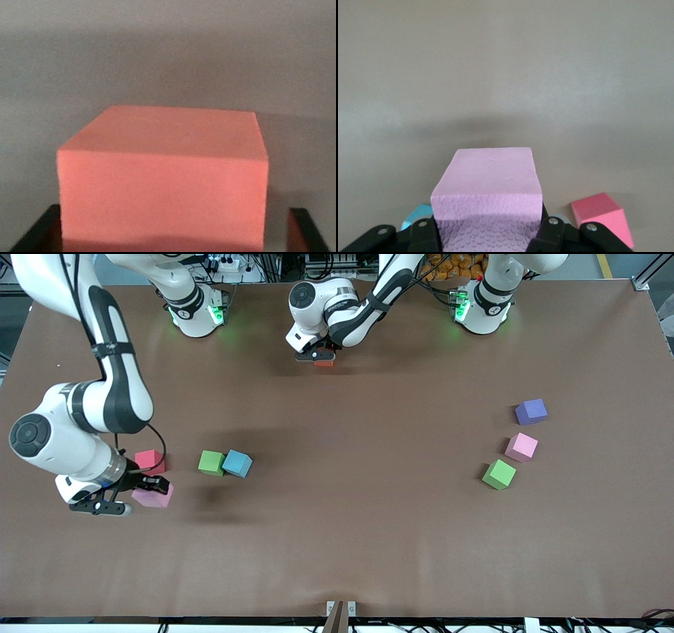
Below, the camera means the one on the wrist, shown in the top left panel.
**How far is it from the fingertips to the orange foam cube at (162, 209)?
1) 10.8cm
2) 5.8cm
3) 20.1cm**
2

